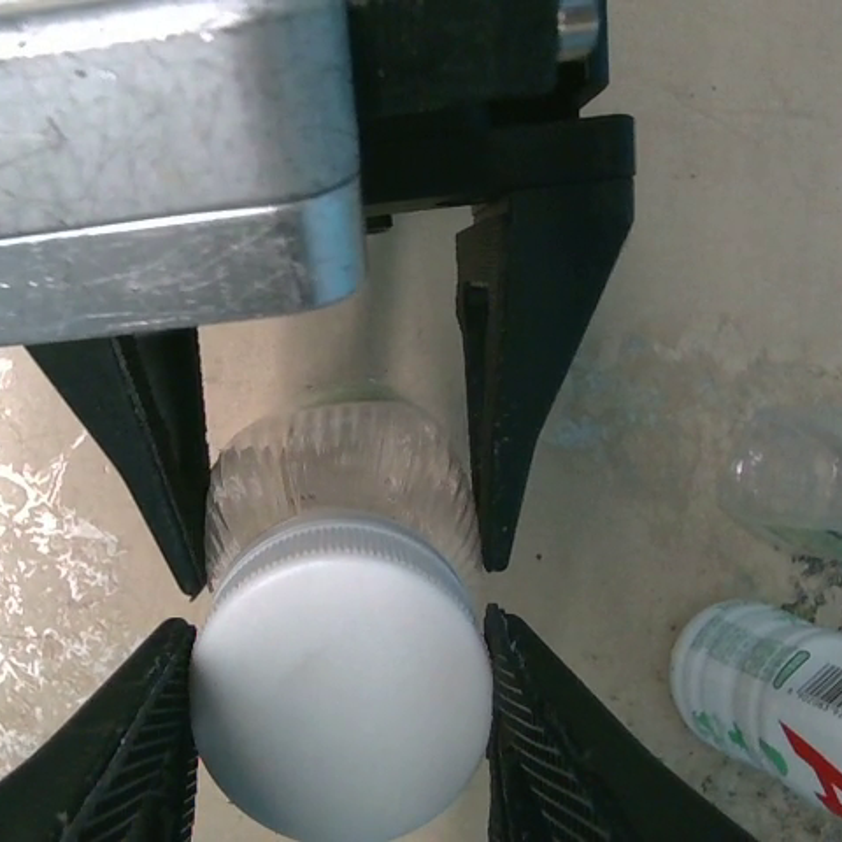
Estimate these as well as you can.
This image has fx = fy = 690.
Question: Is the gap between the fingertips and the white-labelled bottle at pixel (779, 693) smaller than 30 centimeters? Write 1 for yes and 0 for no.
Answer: 1

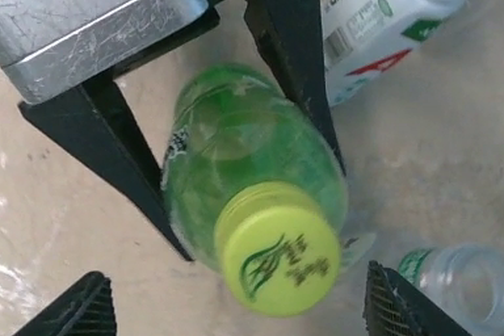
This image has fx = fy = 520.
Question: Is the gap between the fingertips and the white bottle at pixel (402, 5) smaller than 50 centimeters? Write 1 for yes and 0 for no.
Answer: 1

